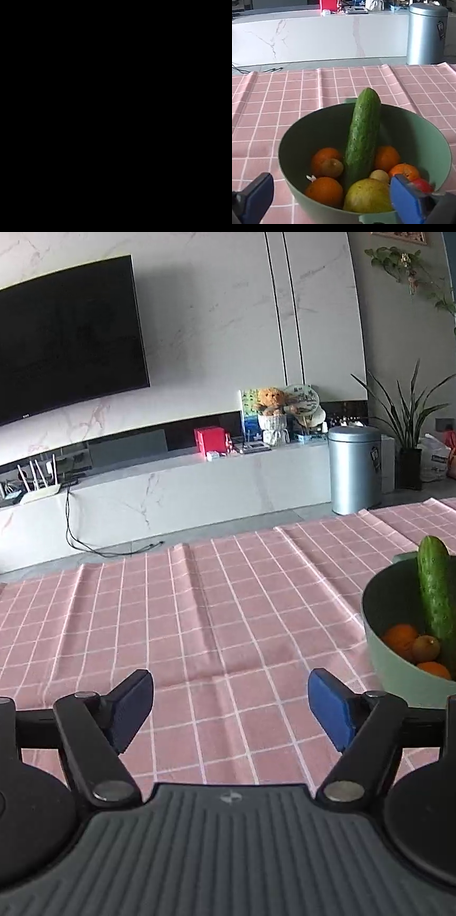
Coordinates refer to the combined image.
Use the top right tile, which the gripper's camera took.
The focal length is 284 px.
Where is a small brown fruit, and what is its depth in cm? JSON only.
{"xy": [332, 167], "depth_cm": 32.6}
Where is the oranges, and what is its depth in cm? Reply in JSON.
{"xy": [324, 191], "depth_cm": 30.3}
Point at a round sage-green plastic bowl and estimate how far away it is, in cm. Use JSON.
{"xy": [441, 159], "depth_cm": 30.9}
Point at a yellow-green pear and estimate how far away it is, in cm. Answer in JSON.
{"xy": [367, 197], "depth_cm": 26.6}
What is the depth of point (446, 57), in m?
1.866
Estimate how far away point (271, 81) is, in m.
0.654
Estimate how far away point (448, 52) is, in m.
1.889
